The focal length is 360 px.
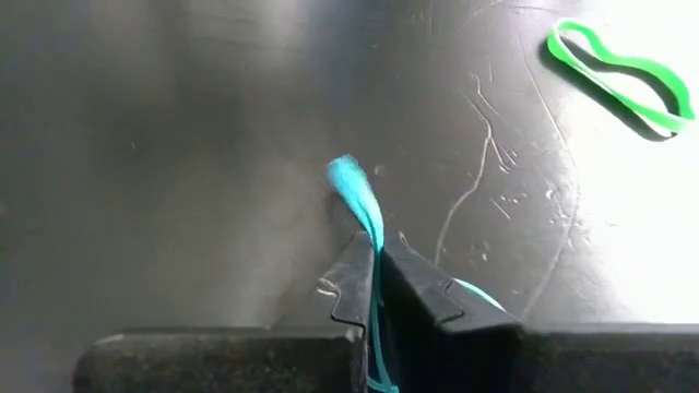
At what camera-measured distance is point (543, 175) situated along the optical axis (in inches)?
5.12

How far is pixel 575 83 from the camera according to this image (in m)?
0.15

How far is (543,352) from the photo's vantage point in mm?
34

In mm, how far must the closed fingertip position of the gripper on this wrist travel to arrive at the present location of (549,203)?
65

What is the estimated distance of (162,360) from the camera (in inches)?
1.33

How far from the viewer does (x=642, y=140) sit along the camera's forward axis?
0.14 metres

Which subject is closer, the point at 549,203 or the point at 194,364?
the point at 194,364

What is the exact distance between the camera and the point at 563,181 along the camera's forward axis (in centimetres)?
13.0

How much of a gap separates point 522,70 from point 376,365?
13.4cm

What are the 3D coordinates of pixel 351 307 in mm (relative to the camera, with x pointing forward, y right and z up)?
(63, 0, -20)

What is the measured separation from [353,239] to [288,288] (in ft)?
0.08

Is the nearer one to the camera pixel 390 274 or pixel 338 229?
pixel 390 274

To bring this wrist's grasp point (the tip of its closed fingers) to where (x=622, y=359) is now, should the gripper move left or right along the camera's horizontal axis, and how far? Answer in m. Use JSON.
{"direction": "right", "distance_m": 0.017}

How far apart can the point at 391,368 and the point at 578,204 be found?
0.09m

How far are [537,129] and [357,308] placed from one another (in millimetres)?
116

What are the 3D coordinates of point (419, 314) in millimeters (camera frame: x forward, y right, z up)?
(66, 13, -22)

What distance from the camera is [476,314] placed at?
6.1 cm

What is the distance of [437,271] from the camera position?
3.08 inches

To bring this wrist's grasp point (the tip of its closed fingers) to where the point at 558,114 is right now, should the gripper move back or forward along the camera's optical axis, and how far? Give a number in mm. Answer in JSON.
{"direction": "forward", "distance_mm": 35}

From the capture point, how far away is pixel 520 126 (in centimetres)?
13.9

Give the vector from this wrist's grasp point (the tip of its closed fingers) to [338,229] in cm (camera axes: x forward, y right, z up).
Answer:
(0.2, -1.4, 0.8)

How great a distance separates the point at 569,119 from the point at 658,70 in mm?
62

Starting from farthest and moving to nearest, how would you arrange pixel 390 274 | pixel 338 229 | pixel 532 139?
pixel 532 139
pixel 338 229
pixel 390 274

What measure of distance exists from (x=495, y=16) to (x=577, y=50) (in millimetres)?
42

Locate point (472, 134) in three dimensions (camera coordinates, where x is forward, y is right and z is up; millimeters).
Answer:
(133, 47, 24)

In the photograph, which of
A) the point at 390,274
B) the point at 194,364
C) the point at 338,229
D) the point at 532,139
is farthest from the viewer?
the point at 532,139

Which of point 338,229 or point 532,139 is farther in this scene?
point 532,139
